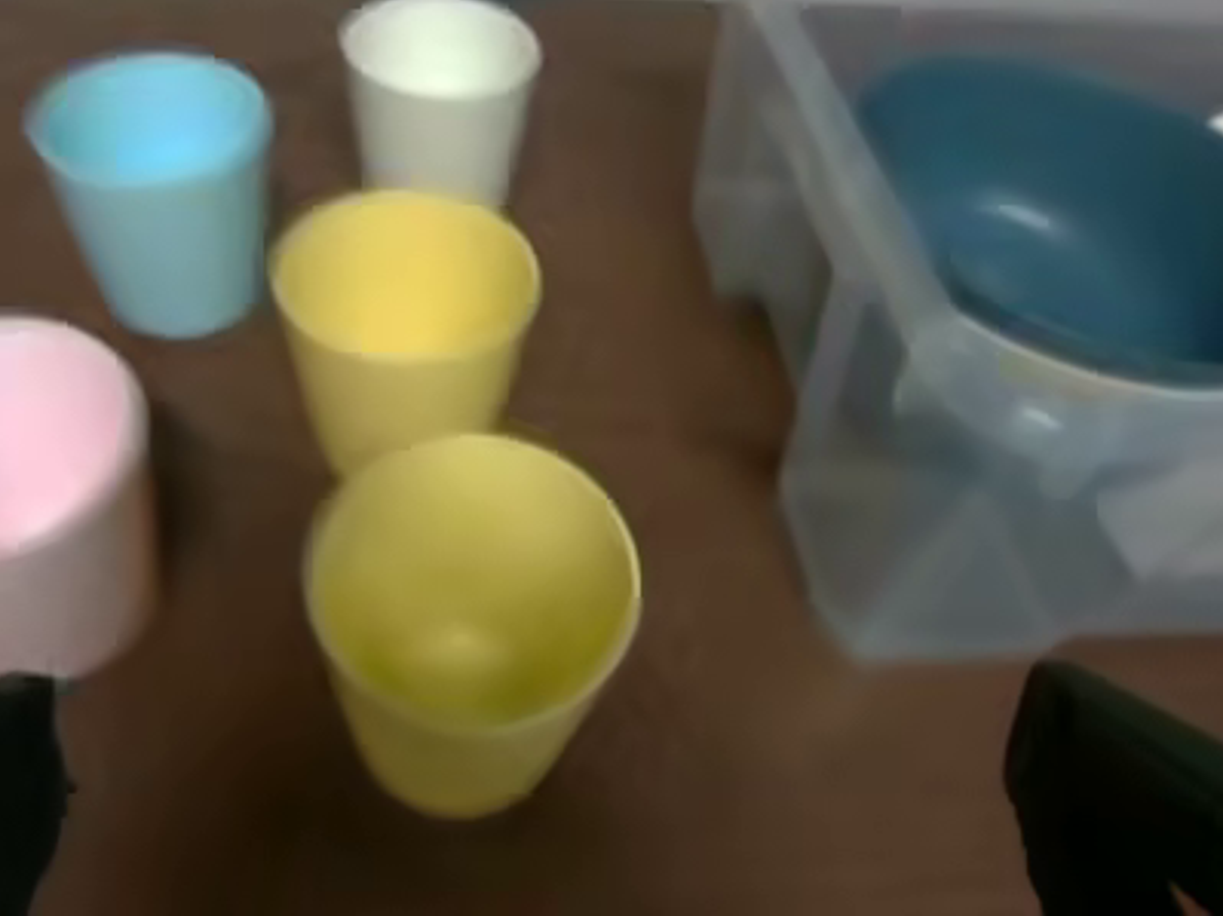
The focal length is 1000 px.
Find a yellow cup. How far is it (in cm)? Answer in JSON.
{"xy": [403, 268], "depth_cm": 33.3}
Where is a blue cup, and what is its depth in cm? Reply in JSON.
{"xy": [151, 121], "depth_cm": 36.7}
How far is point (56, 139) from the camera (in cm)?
33.7
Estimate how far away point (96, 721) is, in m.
0.277
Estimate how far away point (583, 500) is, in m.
0.250
